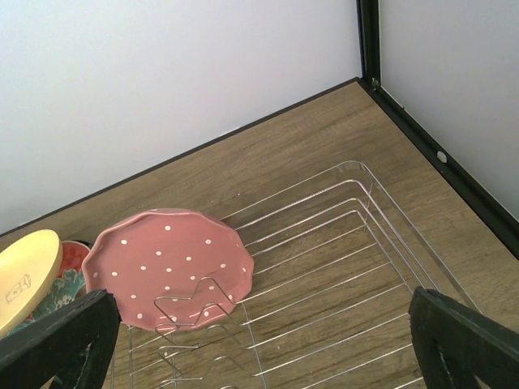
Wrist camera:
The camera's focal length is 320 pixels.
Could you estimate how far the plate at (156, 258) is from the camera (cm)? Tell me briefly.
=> Relative to the camera, the plate at (156, 258) sits at a depth of 36.9 centimeters.
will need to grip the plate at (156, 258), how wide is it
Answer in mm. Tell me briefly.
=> Side to side, the width of the plate at (156, 258) is about 190 millimeters.
